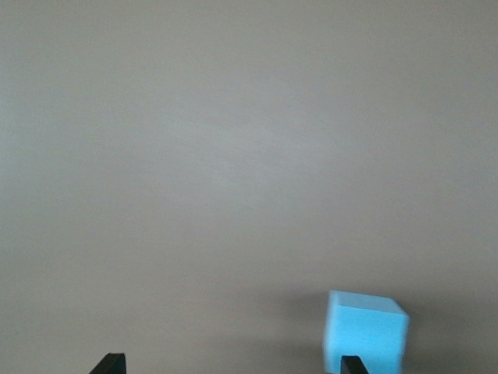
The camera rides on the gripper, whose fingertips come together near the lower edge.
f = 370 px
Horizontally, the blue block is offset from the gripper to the right.
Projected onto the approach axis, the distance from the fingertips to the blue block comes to 14.3 cm.
